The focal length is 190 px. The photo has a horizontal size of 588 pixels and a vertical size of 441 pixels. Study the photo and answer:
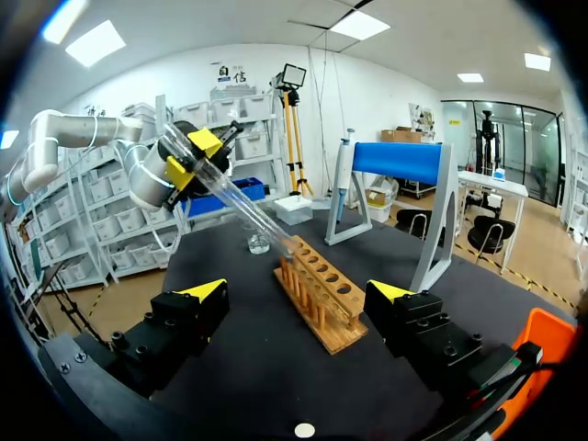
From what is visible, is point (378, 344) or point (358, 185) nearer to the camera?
point (378, 344)

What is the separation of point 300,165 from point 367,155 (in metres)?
1.822

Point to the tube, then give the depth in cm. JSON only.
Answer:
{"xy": [243, 207], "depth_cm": 18.3}

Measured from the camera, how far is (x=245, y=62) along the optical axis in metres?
1.904

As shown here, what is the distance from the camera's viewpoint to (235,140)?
1678 mm

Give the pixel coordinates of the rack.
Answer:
(322, 289)

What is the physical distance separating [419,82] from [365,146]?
204.52 inches

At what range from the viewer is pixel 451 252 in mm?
325

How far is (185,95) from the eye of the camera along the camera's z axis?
5.686 feet

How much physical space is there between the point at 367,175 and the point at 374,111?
1.218m

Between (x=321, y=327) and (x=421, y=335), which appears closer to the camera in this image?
(x=421, y=335)

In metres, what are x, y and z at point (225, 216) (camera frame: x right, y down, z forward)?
(-0.860, 0.023, 2.196)

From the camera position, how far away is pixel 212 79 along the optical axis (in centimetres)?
181.4

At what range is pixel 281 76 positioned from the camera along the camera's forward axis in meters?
1.451

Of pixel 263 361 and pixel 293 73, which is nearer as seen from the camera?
pixel 263 361

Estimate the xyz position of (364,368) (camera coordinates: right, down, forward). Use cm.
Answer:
(9.2, 21.4, 19.3)

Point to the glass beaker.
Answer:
[258,243]

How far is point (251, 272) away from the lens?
0.454 metres

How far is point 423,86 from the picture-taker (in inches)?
133.82

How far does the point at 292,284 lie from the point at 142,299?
1.854 metres
